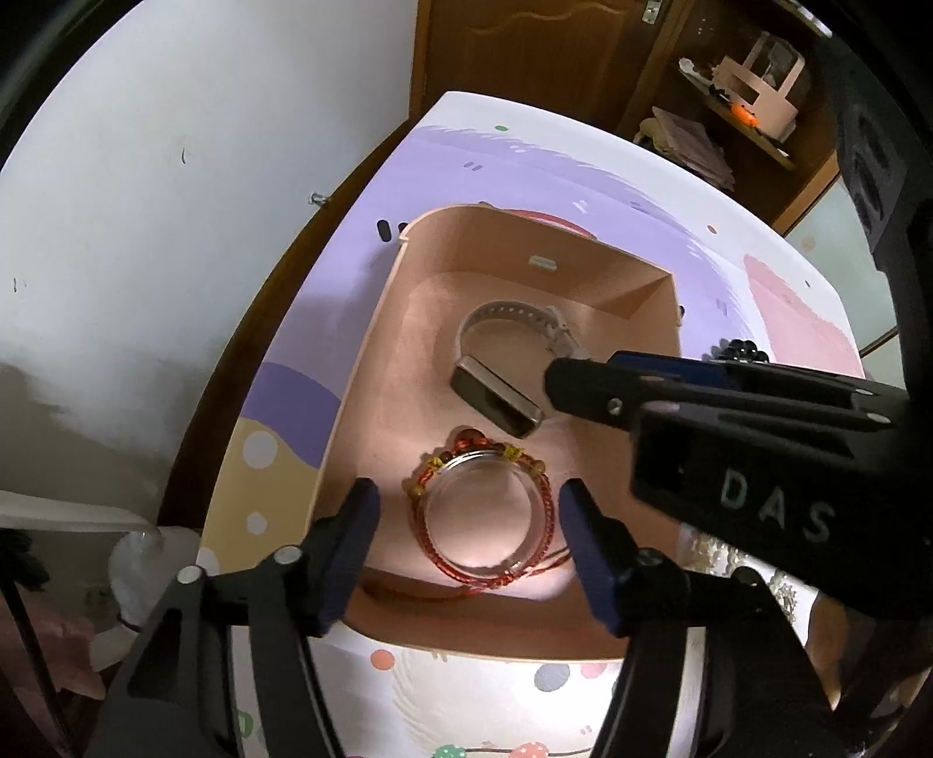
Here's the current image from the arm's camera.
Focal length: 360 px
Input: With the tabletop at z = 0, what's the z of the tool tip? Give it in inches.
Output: 0.8 inches
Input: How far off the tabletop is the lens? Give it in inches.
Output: 6.0 inches
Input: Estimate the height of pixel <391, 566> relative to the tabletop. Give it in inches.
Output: 0.0 inches
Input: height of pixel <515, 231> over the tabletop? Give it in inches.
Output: 1.5 inches
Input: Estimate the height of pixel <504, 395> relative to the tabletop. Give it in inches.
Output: 1.0 inches
